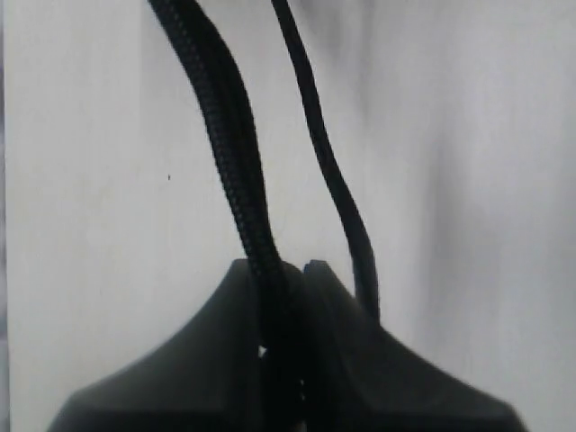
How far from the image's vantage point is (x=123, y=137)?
35.0cm

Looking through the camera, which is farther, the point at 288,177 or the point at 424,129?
the point at 288,177

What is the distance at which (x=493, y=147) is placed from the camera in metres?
0.200

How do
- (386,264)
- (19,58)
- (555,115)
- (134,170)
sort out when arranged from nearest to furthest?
(555,115), (386,264), (134,170), (19,58)

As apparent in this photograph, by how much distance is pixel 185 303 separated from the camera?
319 mm

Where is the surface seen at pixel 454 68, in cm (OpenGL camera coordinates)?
(7.8, 5.9, -20.8)

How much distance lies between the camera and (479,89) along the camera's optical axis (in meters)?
0.202

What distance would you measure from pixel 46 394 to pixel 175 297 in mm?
227

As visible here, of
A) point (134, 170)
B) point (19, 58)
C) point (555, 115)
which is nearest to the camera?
point (555, 115)

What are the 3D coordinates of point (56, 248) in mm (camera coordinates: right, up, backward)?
(-214, -49, -416)

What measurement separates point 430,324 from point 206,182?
16.7 cm

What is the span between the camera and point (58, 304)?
0.419m

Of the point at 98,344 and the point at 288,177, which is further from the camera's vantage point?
the point at 98,344

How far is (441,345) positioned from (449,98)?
4.67 inches

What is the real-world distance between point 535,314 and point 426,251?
0.172ft

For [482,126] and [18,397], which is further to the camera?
[18,397]

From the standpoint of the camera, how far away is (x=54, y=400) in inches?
17.02

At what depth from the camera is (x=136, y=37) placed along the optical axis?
13.19 inches

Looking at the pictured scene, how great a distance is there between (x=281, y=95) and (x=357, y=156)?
0.204 ft

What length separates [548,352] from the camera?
0.191 m

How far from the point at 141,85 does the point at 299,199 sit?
16.3 centimetres

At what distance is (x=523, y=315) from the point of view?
0.196m

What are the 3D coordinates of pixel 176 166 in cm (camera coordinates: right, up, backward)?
(-7.9, 2.1, -31.8)
